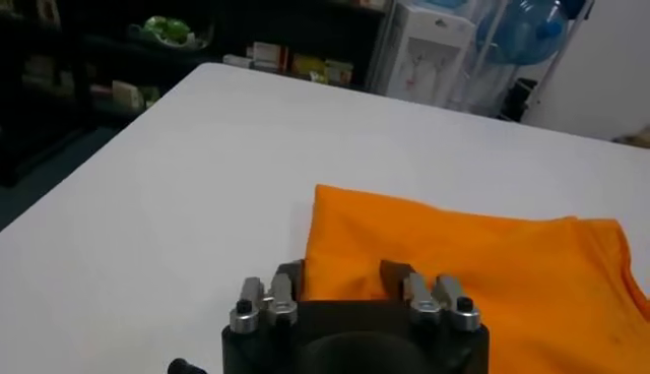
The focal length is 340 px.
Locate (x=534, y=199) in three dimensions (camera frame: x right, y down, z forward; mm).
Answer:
(246, 8, 392)

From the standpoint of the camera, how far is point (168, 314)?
0.192 meters

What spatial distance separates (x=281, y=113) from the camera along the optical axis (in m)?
0.451

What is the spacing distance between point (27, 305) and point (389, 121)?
0.445 m

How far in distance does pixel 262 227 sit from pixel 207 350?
0.104 m

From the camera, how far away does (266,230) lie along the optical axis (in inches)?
10.36

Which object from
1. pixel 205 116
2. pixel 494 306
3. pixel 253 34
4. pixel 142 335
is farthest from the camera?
pixel 253 34

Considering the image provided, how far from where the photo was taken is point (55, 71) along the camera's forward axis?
1.781 metres

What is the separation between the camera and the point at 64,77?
179.7cm

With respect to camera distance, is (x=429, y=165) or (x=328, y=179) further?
(x=429, y=165)

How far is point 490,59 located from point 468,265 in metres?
1.700

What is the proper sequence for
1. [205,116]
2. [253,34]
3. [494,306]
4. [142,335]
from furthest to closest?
[253,34], [205,116], [494,306], [142,335]

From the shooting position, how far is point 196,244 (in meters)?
0.238

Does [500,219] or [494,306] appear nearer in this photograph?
[494,306]

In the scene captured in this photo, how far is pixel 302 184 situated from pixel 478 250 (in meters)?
0.166

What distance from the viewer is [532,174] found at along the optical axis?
45.0cm

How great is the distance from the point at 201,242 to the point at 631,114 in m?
2.581

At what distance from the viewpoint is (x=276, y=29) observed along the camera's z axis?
172.7cm

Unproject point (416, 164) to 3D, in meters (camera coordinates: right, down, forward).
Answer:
(0.112, -0.034, 0.408)

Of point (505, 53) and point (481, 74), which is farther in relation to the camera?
point (481, 74)

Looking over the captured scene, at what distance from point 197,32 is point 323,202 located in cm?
179.8

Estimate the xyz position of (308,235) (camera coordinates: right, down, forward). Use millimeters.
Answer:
(-14, 34, 268)

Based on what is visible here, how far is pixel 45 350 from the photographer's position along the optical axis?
164mm
